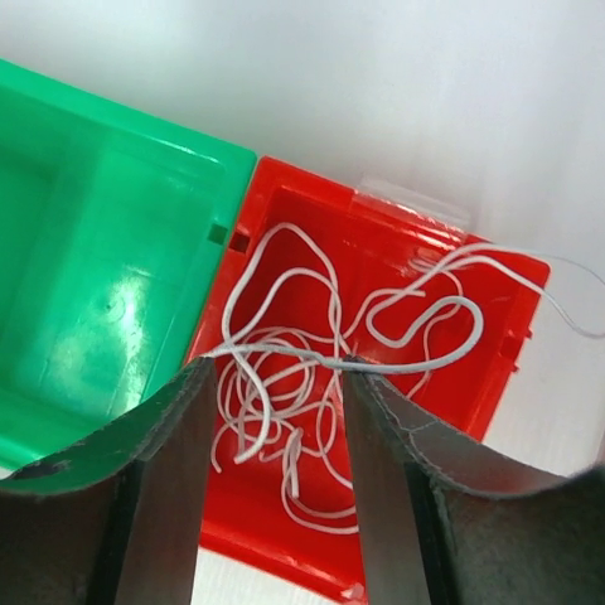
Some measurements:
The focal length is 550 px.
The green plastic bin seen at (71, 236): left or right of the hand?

Left

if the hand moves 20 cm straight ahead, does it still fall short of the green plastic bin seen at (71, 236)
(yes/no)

No

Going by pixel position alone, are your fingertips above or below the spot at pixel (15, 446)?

Above

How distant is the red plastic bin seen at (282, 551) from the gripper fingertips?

14.1 cm

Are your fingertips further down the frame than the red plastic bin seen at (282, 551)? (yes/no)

No

